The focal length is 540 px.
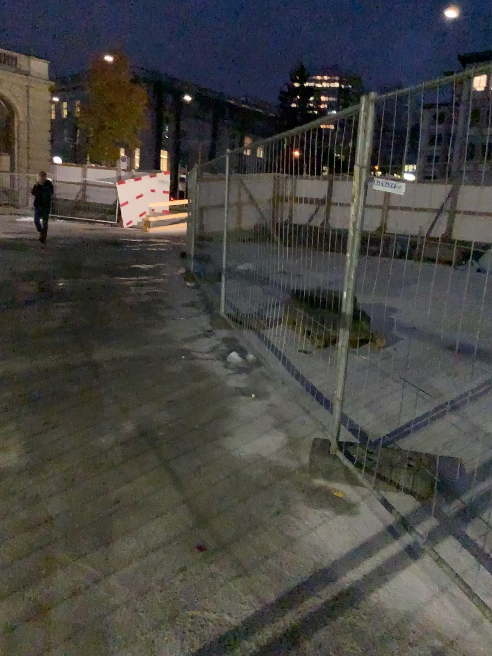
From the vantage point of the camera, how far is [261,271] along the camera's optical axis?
4.82 metres

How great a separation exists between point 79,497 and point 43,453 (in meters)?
0.55

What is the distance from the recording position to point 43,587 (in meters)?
2.06

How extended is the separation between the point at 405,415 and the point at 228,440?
1.32 metres

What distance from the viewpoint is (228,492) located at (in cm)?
278

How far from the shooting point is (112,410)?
3.70 metres

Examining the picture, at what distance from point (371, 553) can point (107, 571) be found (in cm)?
111

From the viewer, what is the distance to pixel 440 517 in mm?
2588

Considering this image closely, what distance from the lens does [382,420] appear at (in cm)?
376

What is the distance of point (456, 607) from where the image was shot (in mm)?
2053

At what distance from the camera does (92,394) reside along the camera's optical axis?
13.0ft

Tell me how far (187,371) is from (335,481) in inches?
76.0

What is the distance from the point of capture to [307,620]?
198 centimetres

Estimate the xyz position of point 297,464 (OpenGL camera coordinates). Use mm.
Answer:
(299, -818, -3115)

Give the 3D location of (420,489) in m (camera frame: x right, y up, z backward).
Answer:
(0.90, -0.87, -2.80)

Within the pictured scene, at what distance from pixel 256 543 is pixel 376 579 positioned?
523 millimetres

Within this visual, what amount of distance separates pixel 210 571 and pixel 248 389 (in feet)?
6.86

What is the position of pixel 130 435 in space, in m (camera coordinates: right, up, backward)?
(-0.70, -0.70, -3.34)
